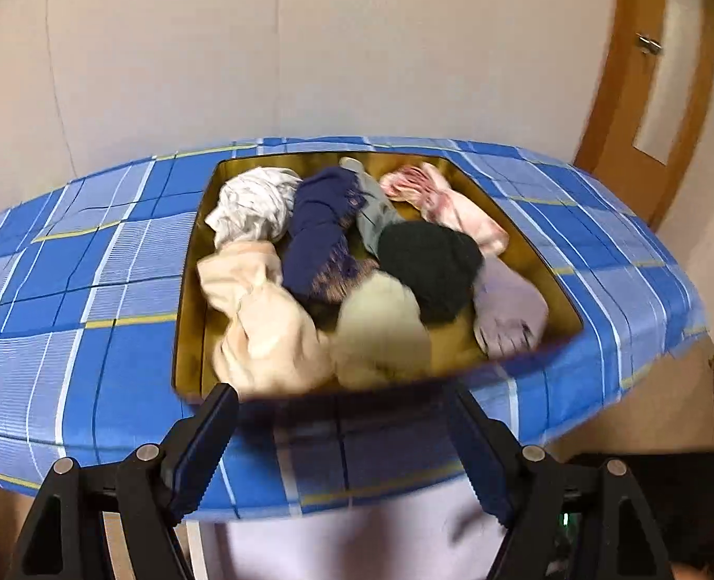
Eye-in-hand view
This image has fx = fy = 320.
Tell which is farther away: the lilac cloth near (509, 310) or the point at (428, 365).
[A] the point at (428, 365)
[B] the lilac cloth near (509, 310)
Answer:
[B]
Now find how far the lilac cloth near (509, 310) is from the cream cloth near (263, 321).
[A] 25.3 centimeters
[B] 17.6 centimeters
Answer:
[B]
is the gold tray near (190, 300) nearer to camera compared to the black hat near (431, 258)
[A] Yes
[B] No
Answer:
[A]
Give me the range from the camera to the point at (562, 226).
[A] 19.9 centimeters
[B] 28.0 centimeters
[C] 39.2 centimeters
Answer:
[C]
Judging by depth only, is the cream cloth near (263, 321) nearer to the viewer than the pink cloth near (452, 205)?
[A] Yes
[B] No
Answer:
[A]
